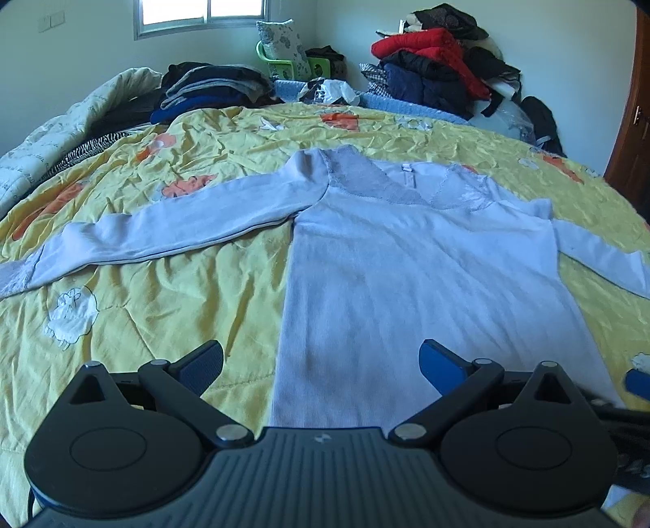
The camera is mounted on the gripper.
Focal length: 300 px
The distance between the camera and point (x=213, y=156) comes out to 43 centimeters.
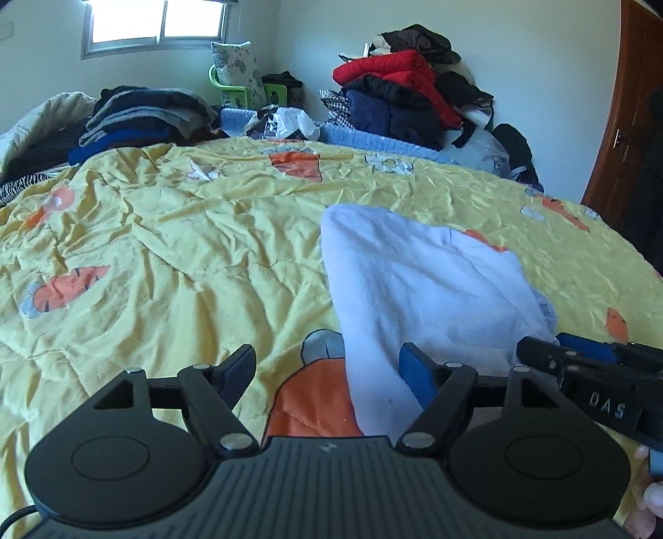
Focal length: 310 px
The distance between the camera and point (x=449, y=406) comes out to 7 centimeters.
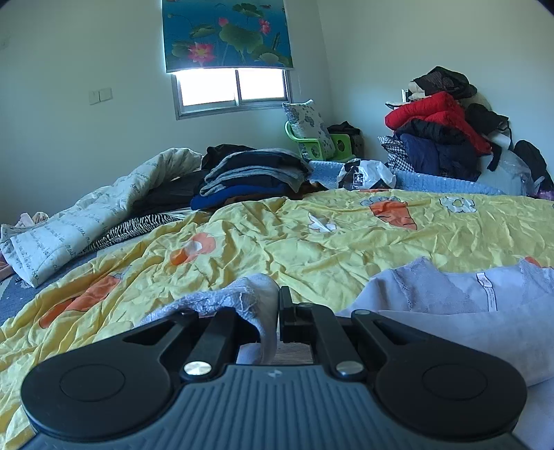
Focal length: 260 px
The distance between the camera and point (x=232, y=79) comes out to 186 centimeters.
